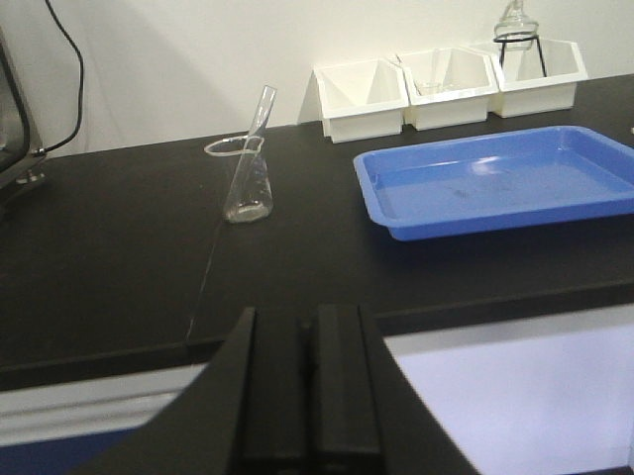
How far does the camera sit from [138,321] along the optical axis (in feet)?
1.523

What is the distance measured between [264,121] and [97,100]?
61.6 centimetres

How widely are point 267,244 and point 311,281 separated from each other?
10.5 centimetres

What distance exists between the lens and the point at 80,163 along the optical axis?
103.8cm

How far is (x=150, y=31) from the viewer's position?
1.019m

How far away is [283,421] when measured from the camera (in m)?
0.081

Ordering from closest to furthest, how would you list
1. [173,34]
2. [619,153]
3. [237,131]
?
[619,153] < [173,34] < [237,131]

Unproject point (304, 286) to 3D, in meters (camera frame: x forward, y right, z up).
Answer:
(0.477, 0.000, -0.067)

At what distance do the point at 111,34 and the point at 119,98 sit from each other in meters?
0.132

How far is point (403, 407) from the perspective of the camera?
0.263 ft

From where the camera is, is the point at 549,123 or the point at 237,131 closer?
the point at 549,123

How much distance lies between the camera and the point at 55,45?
1.021 m

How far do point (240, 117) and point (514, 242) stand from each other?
29.41 inches

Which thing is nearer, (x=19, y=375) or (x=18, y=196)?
(x=19, y=375)

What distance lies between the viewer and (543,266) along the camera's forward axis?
1.484 ft

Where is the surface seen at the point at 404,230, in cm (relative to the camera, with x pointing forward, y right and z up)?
(50.3, 10.3, -1.3)

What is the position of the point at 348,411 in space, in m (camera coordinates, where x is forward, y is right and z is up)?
(0.080, 0.007, -0.031)

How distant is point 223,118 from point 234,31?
18.6 cm

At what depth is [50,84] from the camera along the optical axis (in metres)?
1.052

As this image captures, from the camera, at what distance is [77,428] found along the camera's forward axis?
1.568 feet

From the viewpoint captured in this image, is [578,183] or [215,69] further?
[215,69]

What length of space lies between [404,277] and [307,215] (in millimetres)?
199

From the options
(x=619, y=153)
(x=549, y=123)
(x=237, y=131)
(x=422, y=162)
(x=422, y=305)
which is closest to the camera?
(x=422, y=305)
